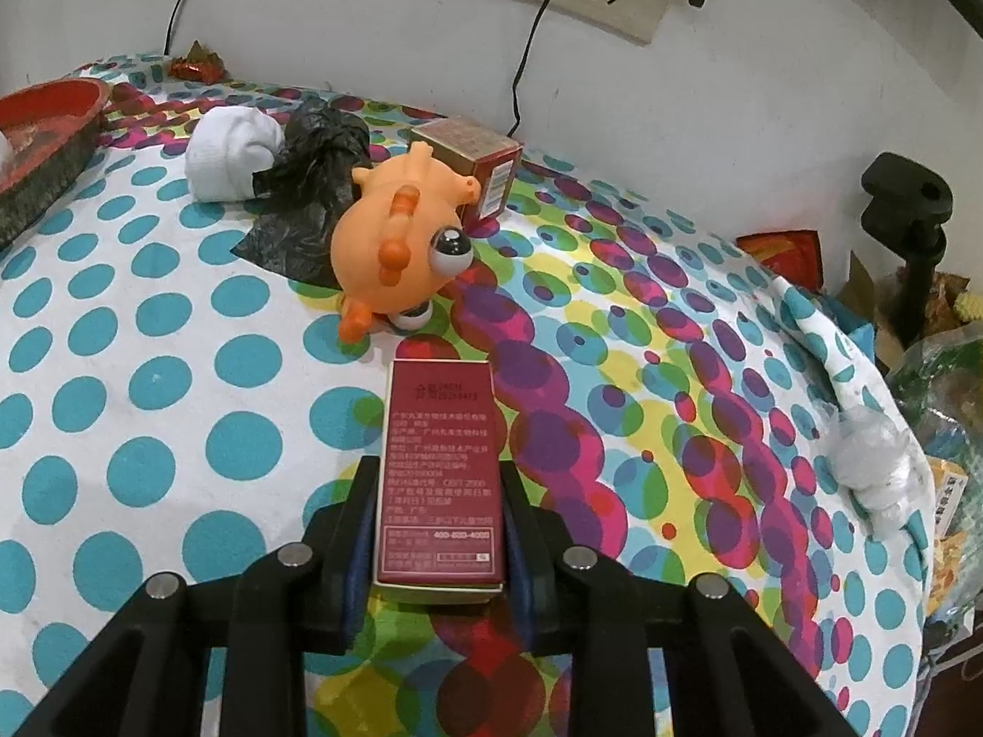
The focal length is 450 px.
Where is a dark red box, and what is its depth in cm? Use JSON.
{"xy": [440, 502], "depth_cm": 9.7}
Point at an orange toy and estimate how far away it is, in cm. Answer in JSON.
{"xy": [400, 243], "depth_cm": 12.6}
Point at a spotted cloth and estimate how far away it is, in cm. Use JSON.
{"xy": [126, 403], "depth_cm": 12.6}
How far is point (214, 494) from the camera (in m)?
0.116
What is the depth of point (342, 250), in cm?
14.3
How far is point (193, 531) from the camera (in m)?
0.107
